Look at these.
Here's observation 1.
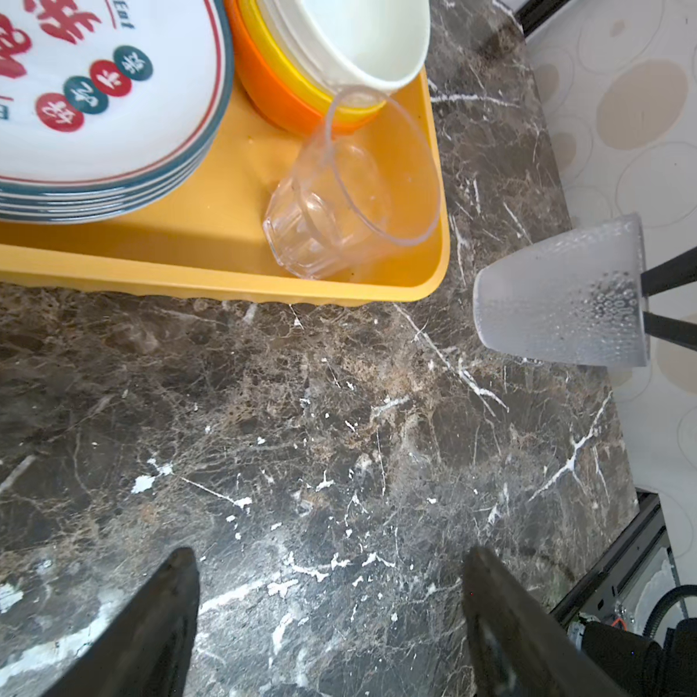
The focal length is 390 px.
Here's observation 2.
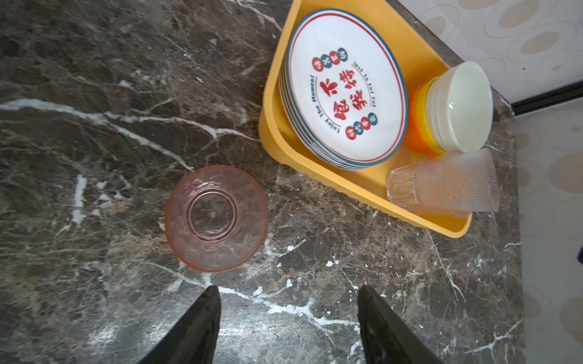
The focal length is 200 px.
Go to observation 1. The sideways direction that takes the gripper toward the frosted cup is right.
